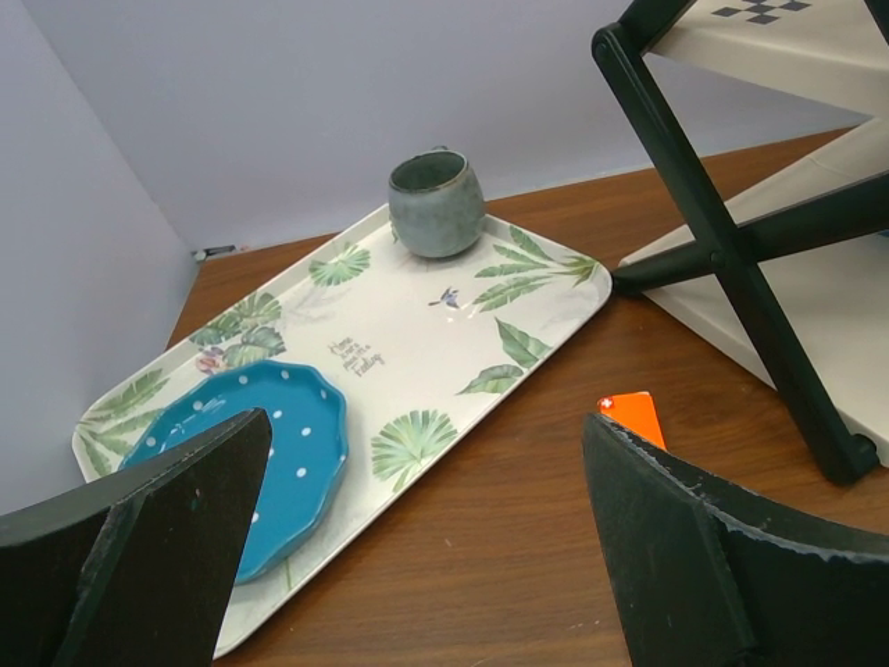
### If a person nudged the blue dotted plate at (303,409) into line with the gripper, toward which side of the image would they nudge it?
A: right
B: left
A

### Express, in the camera's frame, the shift needed to bring the blue dotted plate at (303,409) to the location of the leaf-printed white tray at (424,343): left/right, up/down, forward/back.
A: right: 97 millimeters, up: 53 millimeters, forward: 41 millimeters
B: left: 97 millimeters, down: 53 millimeters, forward: 41 millimeters
C: left: 97 millimeters, up: 53 millimeters, forward: 41 millimeters
D: right: 97 millimeters, down: 53 millimeters, forward: 41 millimeters
A

### On the screen, which way vertically is the blue dotted plate at (303,409) from the round grey-green glazed mug? Up or down?
A: up
B: down
B

### gripper goes 700 millimeters forward, fingertips short of the round grey-green glazed mug?
A: Yes
B: No
B

